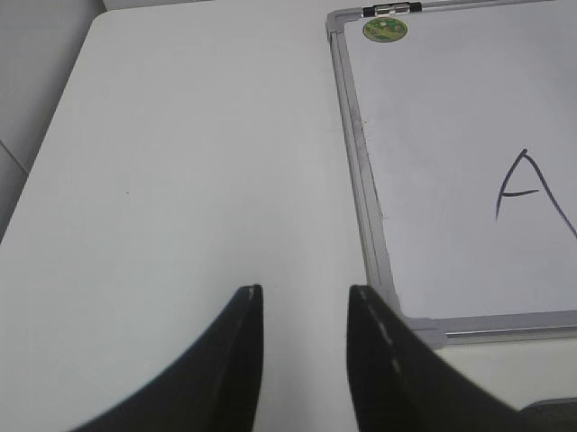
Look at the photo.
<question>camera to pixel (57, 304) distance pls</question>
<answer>Pixel (57, 304) sits about 37.8 cm away.</answer>
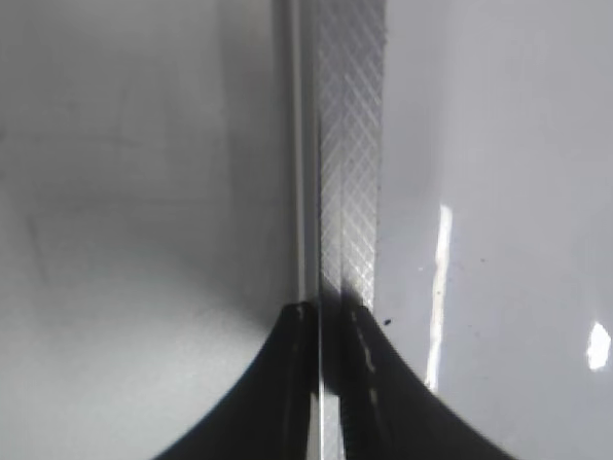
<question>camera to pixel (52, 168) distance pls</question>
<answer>Pixel (52, 168) sits about 10.0 cm away.</answer>
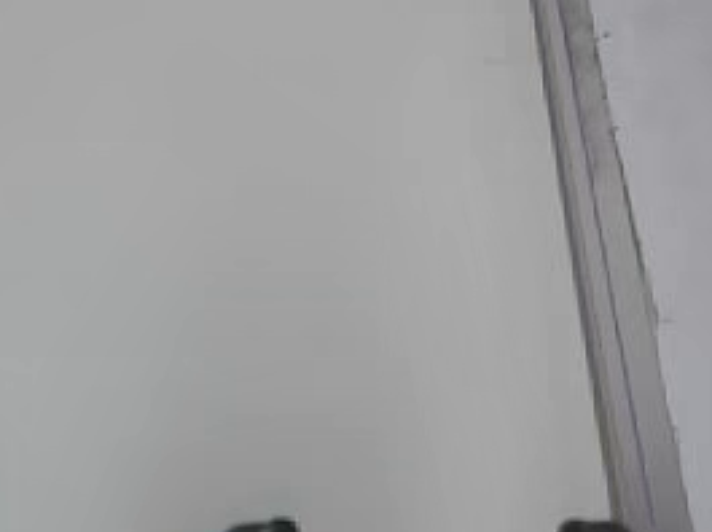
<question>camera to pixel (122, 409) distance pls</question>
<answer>Pixel (122, 409) sits about 40.3 cm away.</answer>
